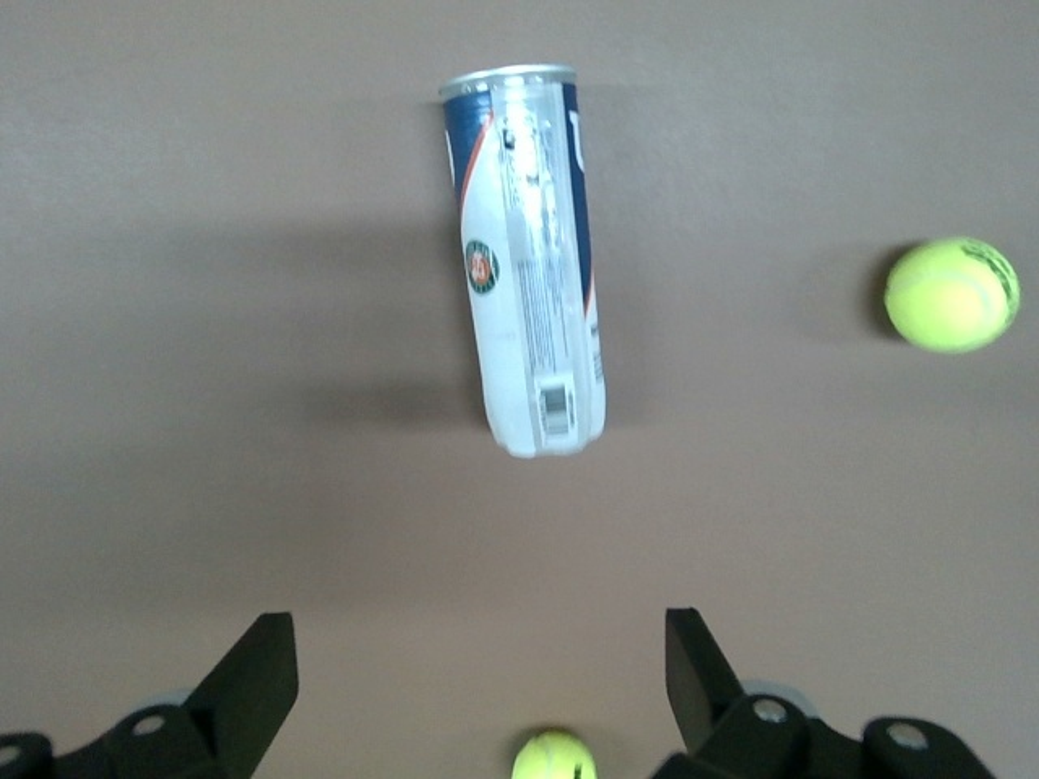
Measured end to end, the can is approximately 20.3 centimeters.
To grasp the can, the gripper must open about 6.8 centimeters.
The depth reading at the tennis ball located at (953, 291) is 34.9 centimeters.
